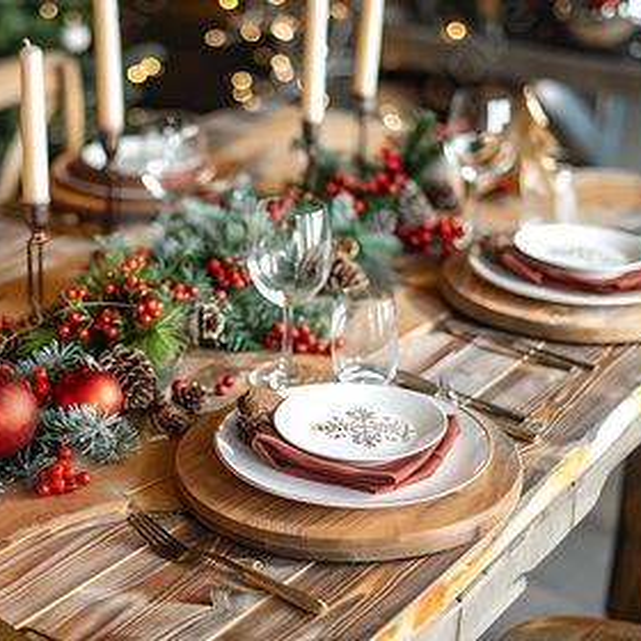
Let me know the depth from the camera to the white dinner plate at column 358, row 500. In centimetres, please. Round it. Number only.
197
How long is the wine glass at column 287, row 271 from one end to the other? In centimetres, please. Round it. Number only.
20
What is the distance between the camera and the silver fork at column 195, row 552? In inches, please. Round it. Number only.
77
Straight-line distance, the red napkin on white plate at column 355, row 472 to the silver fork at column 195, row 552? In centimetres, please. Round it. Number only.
17
